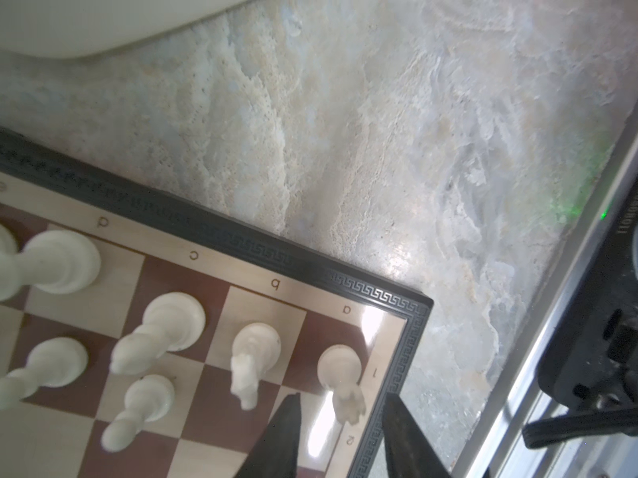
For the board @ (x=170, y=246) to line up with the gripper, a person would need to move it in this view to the right.
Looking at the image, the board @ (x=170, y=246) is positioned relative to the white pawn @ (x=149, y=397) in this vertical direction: up.
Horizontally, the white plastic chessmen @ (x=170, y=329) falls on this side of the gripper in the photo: left
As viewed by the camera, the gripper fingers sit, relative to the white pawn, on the right.
